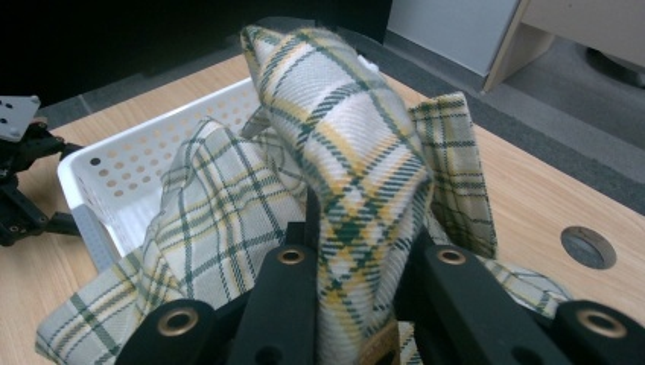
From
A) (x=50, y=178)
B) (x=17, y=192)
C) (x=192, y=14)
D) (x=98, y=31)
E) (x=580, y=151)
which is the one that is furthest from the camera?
(x=192, y=14)

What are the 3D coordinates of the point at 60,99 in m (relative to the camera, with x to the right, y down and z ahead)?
(-0.987, -0.317, 1.238)

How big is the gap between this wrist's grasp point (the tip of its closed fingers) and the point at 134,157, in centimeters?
29.6

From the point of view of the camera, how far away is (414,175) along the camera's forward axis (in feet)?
0.232

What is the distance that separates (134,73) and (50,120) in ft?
1.186

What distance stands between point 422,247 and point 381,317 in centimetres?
1.9

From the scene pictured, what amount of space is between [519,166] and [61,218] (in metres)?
0.496

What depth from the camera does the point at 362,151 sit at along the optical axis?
7.0cm

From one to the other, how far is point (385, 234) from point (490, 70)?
1649 mm

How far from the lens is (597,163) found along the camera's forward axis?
4.077ft

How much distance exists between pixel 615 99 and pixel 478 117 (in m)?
0.681

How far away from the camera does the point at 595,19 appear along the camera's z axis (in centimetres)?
112.2

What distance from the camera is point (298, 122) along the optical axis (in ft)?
0.240

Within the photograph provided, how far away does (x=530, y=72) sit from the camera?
1633mm

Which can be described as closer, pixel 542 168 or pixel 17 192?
pixel 17 192

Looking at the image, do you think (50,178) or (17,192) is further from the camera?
(50,178)

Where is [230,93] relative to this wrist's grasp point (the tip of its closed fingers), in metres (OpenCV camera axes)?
(-0.109, -0.108, 0.252)

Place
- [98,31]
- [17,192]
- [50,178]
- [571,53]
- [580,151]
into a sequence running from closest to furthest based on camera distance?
[17,192] → [50,178] → [98,31] → [580,151] → [571,53]

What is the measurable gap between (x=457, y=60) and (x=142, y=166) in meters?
1.559

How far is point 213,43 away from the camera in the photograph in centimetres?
155.0

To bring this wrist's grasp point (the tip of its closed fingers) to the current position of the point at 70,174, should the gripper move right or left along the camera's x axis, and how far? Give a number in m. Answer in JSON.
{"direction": "left", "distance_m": 0.223}

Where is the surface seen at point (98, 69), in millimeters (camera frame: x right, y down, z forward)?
(-852, -437, 1251)

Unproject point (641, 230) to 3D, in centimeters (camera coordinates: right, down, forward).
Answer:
(33.6, 4.9, 34.5)

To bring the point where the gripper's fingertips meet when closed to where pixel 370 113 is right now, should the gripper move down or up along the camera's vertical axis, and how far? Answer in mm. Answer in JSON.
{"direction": "up", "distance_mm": 24}

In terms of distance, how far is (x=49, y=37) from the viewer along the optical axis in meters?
1.092

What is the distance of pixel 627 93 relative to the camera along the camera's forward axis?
152.1 centimetres

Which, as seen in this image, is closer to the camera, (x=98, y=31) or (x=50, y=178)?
(x=50, y=178)
